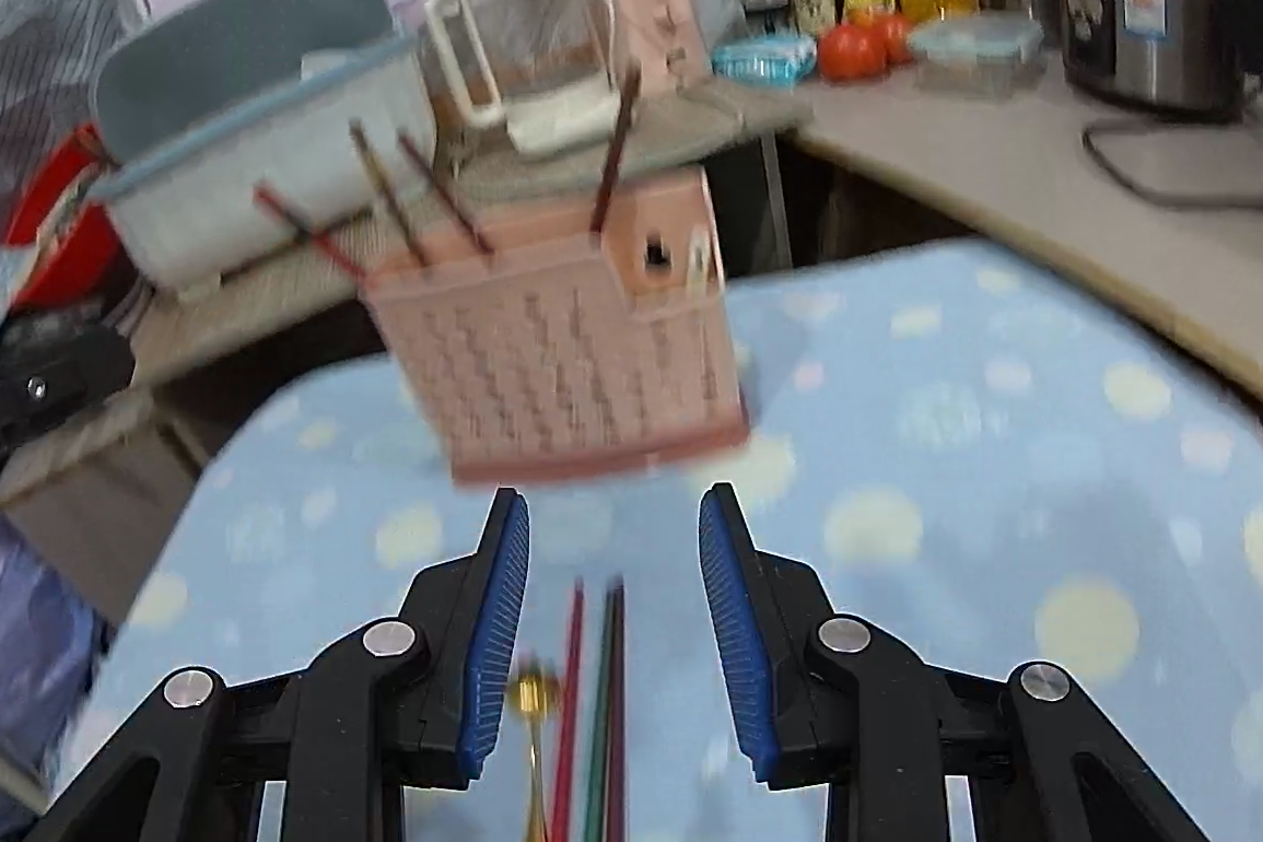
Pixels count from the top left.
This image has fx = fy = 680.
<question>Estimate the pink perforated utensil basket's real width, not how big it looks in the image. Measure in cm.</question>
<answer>17.6 cm</answer>
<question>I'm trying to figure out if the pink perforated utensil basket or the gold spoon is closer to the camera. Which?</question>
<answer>the gold spoon</answer>
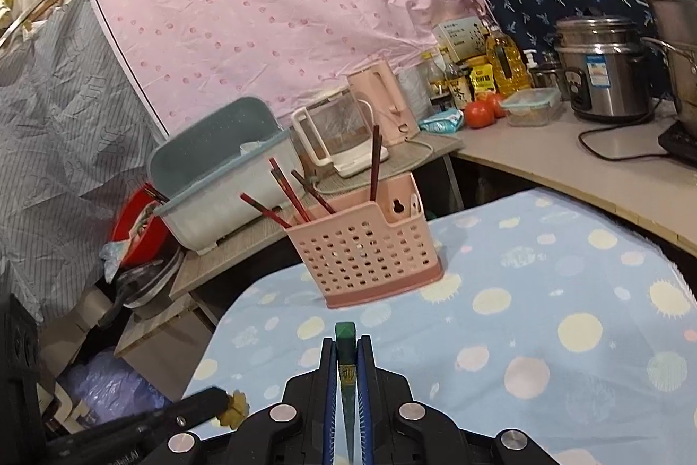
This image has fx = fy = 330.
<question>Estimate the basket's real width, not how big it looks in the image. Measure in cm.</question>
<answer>17.8 cm</answer>
